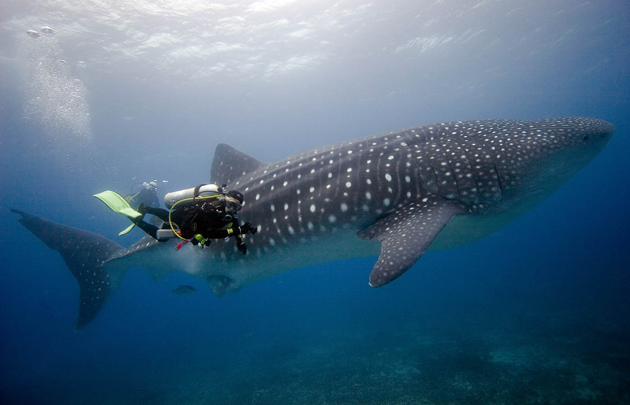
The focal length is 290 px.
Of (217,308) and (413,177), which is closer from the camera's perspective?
(413,177)

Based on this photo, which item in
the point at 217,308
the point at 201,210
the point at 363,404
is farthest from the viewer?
the point at 217,308

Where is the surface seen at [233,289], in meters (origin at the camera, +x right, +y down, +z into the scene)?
(-2.01, 2.14, 7.10)

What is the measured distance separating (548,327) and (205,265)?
15.8 metres

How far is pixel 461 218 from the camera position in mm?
4852

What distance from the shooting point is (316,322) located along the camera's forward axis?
994 inches

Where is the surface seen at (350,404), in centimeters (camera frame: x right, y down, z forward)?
(108, 608, 865)

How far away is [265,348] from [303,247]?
16.1 metres

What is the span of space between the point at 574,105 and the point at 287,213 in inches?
3910

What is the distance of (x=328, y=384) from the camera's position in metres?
10.6

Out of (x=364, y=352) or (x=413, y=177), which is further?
(x=364, y=352)

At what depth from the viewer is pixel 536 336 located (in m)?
12.3

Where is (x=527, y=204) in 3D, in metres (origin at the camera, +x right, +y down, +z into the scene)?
(3.79, 0.03, 5.12)

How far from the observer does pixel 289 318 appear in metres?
29.6

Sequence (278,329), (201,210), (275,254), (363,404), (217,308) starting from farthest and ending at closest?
(217,308) → (278,329) → (363,404) → (275,254) → (201,210)

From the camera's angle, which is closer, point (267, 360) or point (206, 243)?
point (206, 243)

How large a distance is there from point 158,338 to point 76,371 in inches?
373

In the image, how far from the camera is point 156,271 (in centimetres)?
732

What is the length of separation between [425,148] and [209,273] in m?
5.51

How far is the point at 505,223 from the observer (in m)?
5.46

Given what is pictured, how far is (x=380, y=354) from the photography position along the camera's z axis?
518 inches

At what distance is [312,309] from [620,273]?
2752 centimetres

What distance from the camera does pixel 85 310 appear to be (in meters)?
7.55
